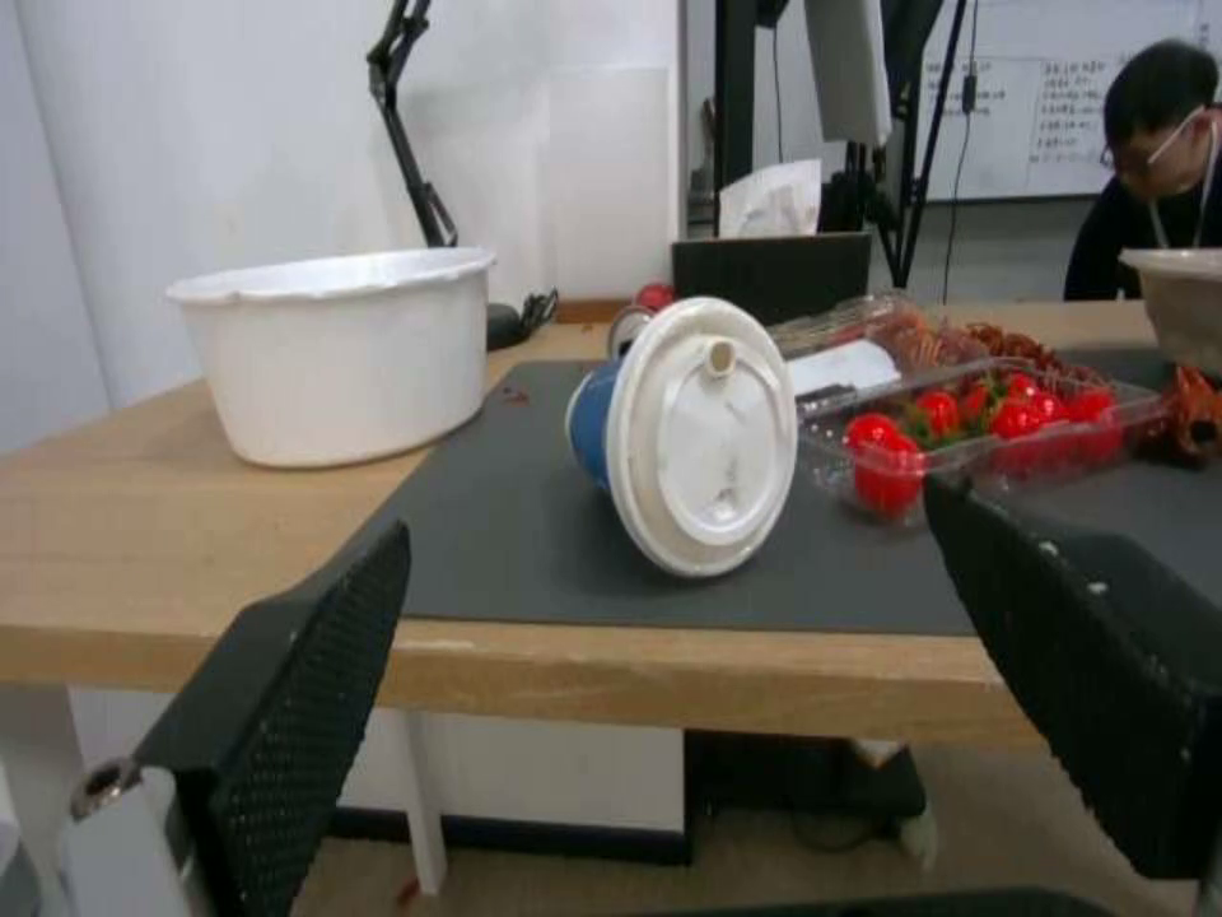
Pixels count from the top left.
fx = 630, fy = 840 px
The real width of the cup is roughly 3.4 inches.
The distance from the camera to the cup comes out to 9.8 inches.
